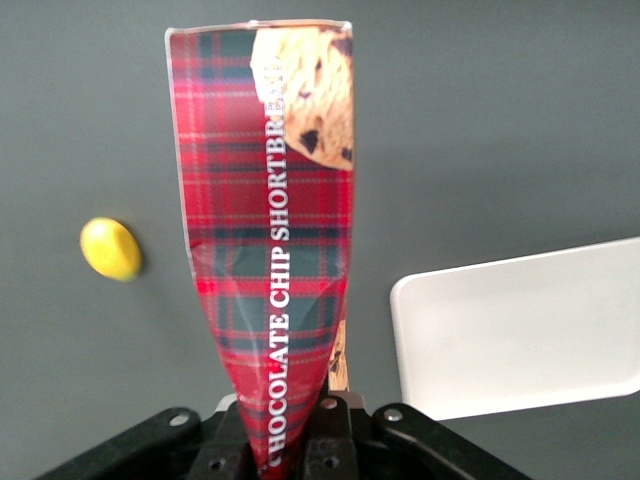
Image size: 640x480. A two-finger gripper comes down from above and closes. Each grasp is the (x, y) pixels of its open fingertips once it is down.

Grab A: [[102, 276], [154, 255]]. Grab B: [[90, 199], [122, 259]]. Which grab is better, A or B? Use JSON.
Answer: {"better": "A", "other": "finger_hits_object"}

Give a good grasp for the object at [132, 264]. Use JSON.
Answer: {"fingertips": [[80, 236], [147, 241]]}

